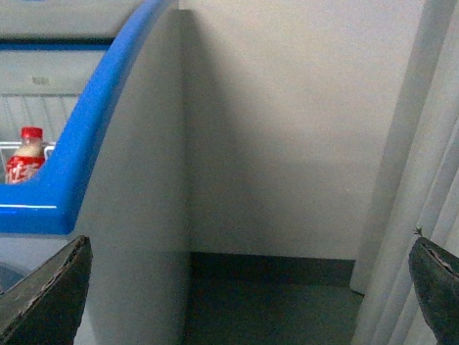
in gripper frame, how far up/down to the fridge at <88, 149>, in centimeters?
Down by 7.3 cm.
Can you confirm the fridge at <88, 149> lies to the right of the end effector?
No.
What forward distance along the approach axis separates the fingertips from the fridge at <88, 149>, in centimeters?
About 19.4 cm.
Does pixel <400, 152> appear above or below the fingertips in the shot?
Above.
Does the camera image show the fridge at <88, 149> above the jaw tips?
Yes.
